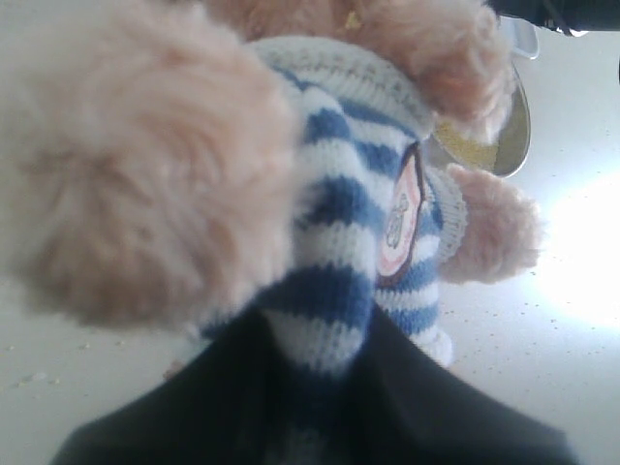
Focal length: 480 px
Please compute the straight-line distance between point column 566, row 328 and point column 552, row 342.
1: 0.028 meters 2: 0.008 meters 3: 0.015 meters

1

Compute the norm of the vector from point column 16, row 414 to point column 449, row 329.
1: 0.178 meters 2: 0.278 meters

2

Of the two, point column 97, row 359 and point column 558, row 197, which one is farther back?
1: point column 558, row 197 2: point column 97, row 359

1

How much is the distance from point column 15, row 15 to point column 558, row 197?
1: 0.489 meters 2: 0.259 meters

1

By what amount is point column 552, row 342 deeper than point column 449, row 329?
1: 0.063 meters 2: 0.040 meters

1

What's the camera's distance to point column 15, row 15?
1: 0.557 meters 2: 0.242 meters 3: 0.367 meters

2

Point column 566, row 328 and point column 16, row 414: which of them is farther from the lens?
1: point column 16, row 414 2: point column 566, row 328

2

